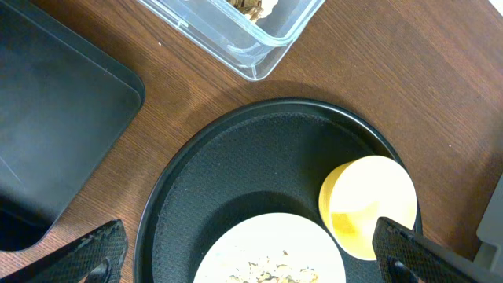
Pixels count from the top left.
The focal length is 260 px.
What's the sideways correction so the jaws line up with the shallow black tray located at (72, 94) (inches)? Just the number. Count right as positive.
-7.2

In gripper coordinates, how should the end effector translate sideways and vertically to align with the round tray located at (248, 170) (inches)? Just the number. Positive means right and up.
(-0.2, -3.7)

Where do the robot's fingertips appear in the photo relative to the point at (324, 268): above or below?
Above.

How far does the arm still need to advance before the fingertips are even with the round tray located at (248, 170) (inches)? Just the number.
7.5

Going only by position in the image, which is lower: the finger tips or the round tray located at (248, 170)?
The finger tips.

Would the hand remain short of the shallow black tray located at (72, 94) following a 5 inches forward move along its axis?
Yes.

